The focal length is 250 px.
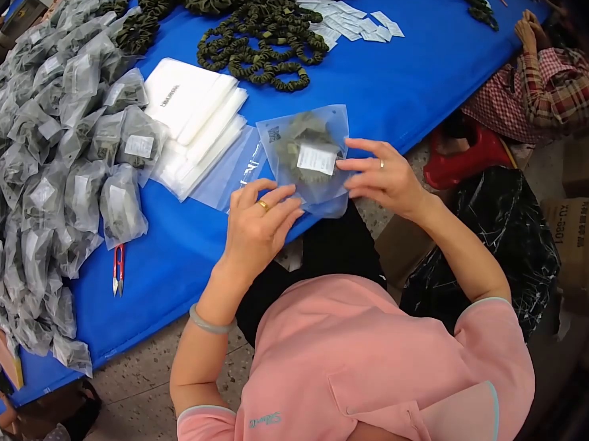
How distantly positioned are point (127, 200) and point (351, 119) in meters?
0.369

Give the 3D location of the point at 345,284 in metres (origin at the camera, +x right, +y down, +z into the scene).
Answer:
(0.088, 0.108, 0.399)

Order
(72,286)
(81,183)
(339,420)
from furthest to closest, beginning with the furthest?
(72,286), (81,183), (339,420)

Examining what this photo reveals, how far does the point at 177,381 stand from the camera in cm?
26.1

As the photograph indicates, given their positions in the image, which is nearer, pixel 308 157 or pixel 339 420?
pixel 339 420

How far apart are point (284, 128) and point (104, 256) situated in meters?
0.372

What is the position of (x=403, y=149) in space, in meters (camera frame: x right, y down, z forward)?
(0.182, -0.115, 0.362)

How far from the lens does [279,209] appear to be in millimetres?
293

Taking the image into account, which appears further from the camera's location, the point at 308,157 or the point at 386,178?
the point at 308,157

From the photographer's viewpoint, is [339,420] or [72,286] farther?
[72,286]

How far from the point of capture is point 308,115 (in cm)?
31.5

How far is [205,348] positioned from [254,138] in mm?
315

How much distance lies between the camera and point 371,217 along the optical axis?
111.5 cm

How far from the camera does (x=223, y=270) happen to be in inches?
12.10

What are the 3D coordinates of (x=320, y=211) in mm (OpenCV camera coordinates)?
(37, -12, 343)

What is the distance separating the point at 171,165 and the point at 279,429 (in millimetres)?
384

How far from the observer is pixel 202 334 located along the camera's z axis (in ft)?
0.942

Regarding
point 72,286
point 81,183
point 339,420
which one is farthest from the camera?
point 72,286

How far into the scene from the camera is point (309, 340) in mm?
261

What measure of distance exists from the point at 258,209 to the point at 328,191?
9.6 centimetres

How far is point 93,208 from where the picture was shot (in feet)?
0.961

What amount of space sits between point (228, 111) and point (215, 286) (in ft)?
0.864

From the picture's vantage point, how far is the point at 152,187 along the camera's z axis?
1.129 ft
